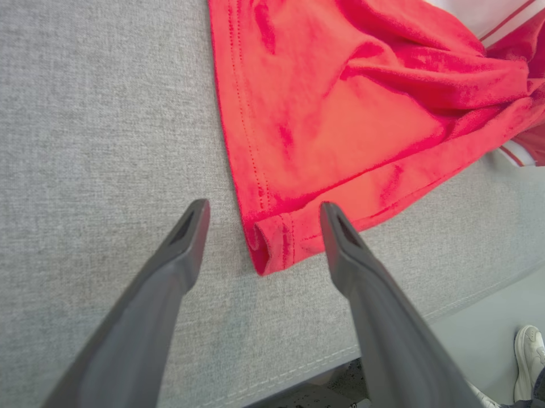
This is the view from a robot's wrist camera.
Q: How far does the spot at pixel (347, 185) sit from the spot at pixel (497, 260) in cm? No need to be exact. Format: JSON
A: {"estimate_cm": 22}
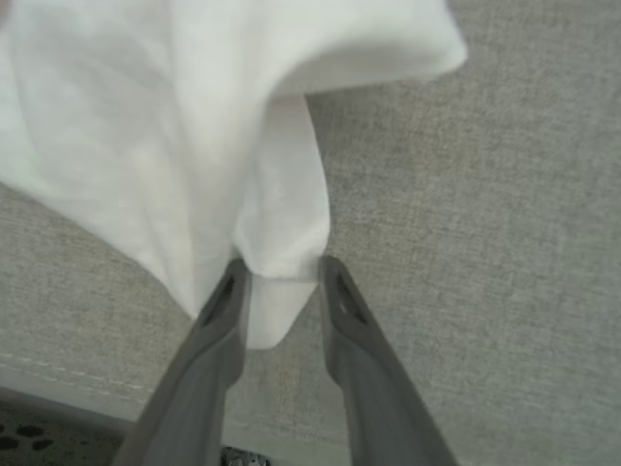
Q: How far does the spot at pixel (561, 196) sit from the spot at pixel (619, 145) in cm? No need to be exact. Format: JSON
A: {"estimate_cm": 2}
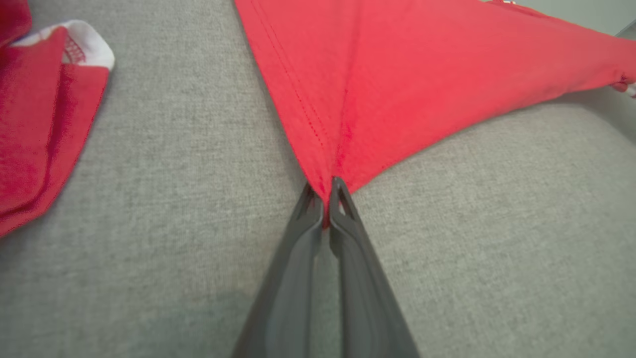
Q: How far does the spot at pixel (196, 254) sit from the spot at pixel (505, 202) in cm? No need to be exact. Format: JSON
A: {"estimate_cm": 14}
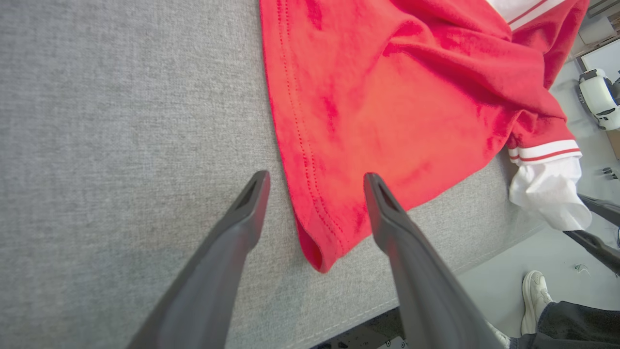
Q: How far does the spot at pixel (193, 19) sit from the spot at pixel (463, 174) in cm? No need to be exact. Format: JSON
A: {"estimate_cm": 21}
